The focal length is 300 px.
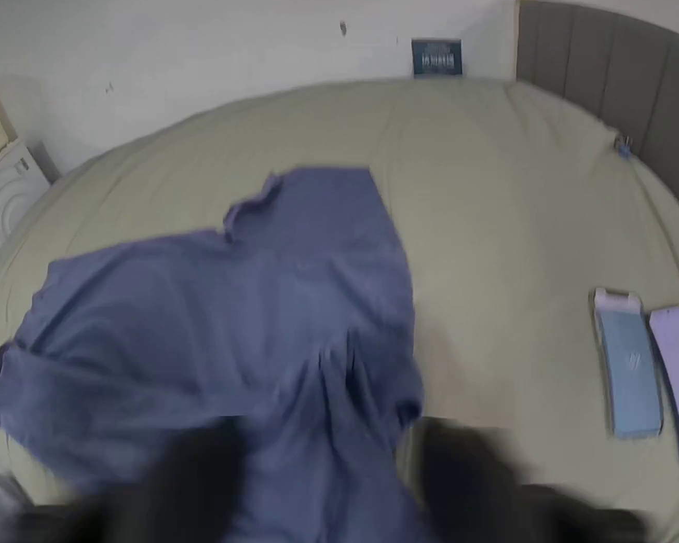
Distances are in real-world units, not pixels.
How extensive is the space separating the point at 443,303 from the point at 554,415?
125 millimetres

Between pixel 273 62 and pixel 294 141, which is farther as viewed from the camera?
pixel 273 62

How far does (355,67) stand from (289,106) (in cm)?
56.6

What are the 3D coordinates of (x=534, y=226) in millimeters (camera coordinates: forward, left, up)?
(259, -199, 49)

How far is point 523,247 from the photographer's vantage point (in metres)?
0.25

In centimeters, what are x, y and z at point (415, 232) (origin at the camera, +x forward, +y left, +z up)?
(27.8, -7.3, 3.9)

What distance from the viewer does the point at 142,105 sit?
3.119ft

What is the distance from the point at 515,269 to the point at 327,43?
1.03 m

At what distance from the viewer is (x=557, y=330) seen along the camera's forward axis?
19.5 cm

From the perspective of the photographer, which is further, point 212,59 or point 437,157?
point 212,59

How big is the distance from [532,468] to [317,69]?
3.906ft

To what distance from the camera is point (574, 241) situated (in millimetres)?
240

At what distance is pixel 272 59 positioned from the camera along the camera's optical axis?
2.904 feet

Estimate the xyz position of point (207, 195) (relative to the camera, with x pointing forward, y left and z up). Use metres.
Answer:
(0.386, 0.187, 0.111)

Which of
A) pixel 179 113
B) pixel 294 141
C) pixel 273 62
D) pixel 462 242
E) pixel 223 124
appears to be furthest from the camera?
pixel 273 62

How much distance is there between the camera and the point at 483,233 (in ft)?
0.87

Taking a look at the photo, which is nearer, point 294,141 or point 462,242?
point 462,242

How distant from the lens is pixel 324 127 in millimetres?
449

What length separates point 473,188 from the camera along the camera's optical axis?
0.30 meters

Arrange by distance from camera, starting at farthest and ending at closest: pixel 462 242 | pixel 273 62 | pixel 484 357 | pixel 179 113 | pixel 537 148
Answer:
pixel 273 62, pixel 179 113, pixel 537 148, pixel 462 242, pixel 484 357

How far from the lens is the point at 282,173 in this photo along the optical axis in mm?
372

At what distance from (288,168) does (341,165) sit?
0.07 m

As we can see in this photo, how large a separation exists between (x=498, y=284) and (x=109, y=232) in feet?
1.81
